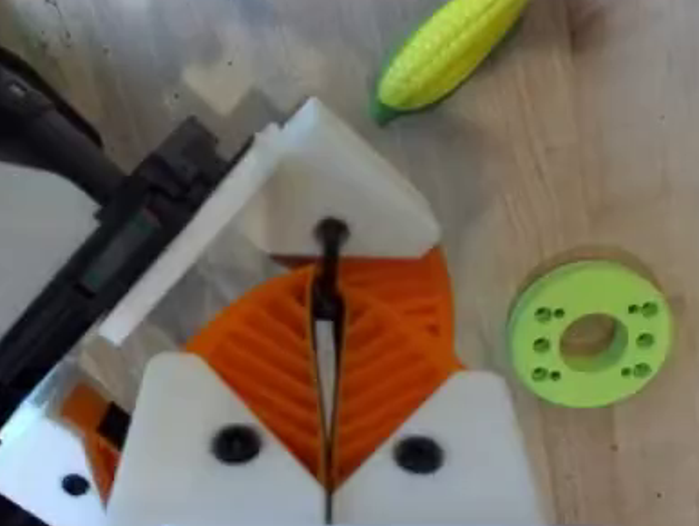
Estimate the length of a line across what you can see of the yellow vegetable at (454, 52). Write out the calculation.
Physical size ~ 3.5 cm
Opposite edges: (422, 20), (474, 72)
Size in pixels = sqrt((474 - 422)**2 + (72 - 20)**2) = 74 px
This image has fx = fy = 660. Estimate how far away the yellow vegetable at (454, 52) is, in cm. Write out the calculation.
Distance from the camera = focal length * physical size / size in pixels = 660 * 3.5 / 74 = 31.2 cm
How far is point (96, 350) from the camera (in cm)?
42.0
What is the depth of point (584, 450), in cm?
42.6
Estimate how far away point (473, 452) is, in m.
0.135
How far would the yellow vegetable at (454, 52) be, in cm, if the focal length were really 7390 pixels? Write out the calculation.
Distance from the camera = focal length * physical size / size in pixels = 7390 * 3.5 / 74 = 349.5 cm
